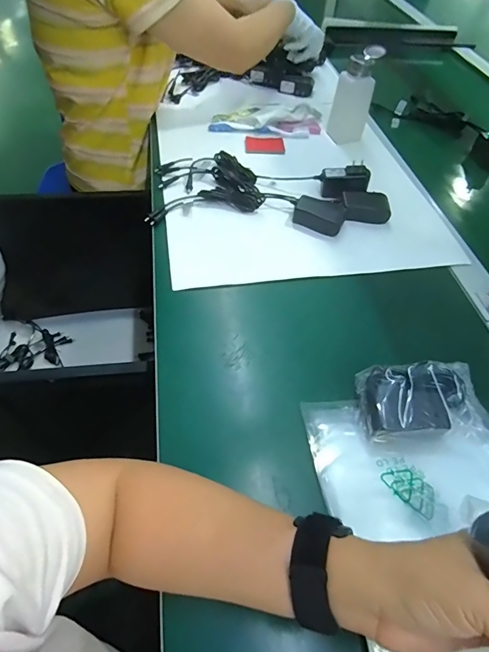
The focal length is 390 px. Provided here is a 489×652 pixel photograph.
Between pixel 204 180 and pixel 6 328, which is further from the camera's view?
pixel 6 328

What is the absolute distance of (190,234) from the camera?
588mm

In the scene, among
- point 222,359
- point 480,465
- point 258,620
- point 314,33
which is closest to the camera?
point 258,620

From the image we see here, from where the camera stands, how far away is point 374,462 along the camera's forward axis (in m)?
0.364

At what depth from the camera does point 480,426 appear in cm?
38.8

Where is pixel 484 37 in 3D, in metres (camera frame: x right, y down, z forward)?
(1.117, -1.344, 1.833)

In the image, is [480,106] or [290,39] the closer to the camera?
[290,39]

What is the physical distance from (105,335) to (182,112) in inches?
20.70

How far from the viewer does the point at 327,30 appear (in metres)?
1.102

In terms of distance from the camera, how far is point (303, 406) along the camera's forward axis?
0.402 metres

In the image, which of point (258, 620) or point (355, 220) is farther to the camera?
point (355, 220)

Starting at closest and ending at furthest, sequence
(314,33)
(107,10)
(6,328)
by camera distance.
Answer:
(107,10), (314,33), (6,328)

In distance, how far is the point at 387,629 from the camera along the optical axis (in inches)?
8.51

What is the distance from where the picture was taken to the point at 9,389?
1.706ft

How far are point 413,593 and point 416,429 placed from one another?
17.9cm

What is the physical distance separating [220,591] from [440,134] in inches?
37.37

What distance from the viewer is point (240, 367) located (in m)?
0.485

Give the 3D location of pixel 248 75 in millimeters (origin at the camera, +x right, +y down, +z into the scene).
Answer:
(10, -566, 887)

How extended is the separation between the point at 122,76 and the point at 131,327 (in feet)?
1.699

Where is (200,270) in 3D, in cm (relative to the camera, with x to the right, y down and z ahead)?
(-6.6, -8.4, 59.3)

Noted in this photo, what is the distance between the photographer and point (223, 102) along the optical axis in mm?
849

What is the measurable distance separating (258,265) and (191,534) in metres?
0.399

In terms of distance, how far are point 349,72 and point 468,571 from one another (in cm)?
73.3
